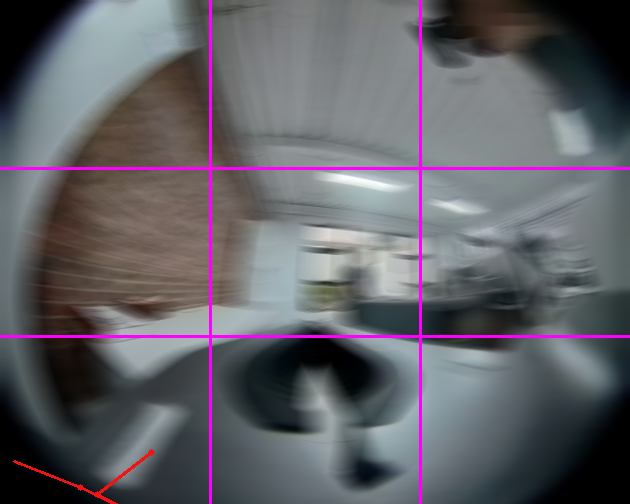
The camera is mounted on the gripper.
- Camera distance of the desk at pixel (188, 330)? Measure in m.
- Roughly 0.59m.
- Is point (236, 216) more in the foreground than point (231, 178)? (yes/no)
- No.
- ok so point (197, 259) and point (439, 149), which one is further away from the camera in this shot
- Point (439, 149).
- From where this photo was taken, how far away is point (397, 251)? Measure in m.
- Roughly 4.06m.
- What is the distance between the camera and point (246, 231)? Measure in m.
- Roughly 2.12m.
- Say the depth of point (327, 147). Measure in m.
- Roughly 1.69m.
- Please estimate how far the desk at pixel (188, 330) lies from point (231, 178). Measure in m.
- Roughly 1.69m.
